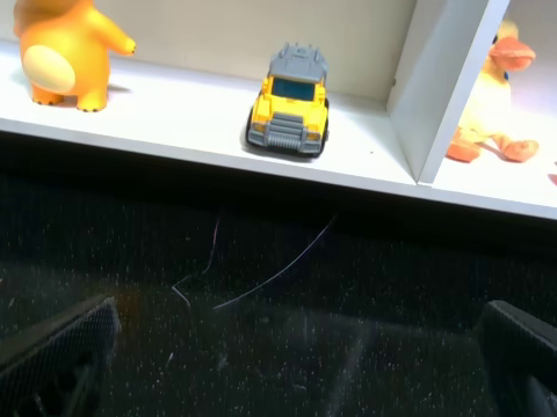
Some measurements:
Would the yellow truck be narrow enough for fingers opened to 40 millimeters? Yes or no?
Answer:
No
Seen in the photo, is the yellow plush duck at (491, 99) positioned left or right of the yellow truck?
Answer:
Right
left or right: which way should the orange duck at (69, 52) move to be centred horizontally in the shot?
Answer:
Right
